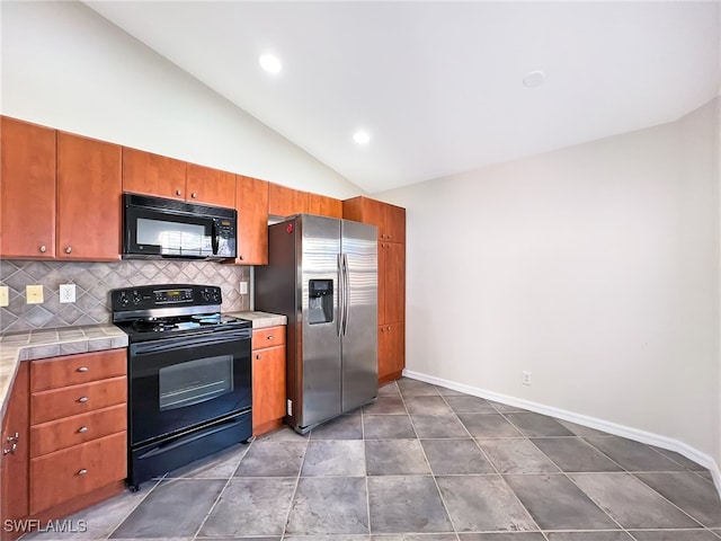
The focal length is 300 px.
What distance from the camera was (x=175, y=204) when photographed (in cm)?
230

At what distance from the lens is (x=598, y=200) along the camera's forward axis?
2621 mm

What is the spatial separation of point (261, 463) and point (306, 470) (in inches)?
13.5

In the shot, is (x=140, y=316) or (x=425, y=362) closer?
(x=140, y=316)

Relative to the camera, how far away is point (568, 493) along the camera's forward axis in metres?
1.87

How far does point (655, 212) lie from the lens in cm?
237

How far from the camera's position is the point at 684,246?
7.37ft

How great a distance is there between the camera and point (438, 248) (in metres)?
3.68

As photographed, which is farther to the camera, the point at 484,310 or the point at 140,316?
the point at 484,310

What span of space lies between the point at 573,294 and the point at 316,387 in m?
2.44

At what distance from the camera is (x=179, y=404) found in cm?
203

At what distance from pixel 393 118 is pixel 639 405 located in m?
3.14

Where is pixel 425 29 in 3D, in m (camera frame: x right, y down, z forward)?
(0.40, -1.49, 1.88)

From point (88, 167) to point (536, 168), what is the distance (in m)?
3.64

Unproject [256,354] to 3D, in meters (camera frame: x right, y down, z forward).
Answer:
(-0.85, 0.68, 2.46)

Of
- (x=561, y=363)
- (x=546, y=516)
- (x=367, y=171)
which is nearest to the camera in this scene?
(x=546, y=516)

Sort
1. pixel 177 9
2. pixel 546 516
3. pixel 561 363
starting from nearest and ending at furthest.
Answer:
pixel 546 516
pixel 177 9
pixel 561 363

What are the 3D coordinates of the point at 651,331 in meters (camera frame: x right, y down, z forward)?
(2.29, 0.48, 2.38)

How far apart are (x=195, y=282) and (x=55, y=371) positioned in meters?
1.16

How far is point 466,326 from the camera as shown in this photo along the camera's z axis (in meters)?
3.45

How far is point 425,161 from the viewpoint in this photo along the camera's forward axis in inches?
132

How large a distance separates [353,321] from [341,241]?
0.77 m

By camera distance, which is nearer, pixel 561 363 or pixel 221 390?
pixel 221 390
